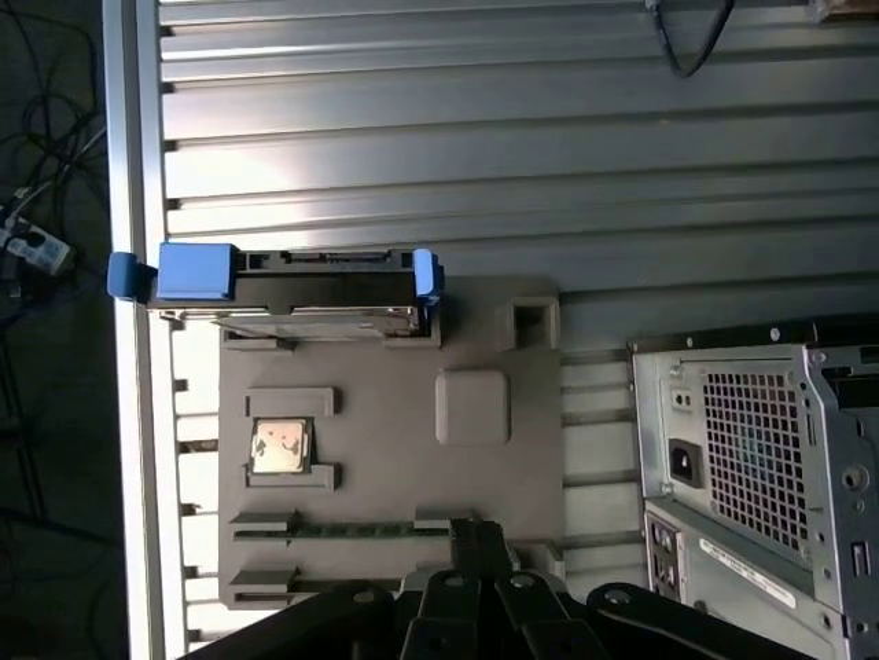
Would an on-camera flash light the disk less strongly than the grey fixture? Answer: No
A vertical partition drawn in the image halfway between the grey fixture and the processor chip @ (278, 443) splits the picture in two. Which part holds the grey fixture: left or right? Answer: Right
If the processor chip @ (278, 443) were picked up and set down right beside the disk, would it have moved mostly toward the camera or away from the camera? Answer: Toward the camera
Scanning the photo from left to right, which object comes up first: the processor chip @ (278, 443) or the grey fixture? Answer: The processor chip
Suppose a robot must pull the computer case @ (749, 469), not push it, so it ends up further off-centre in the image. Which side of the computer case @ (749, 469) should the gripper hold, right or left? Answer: Right
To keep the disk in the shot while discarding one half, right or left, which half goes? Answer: Right
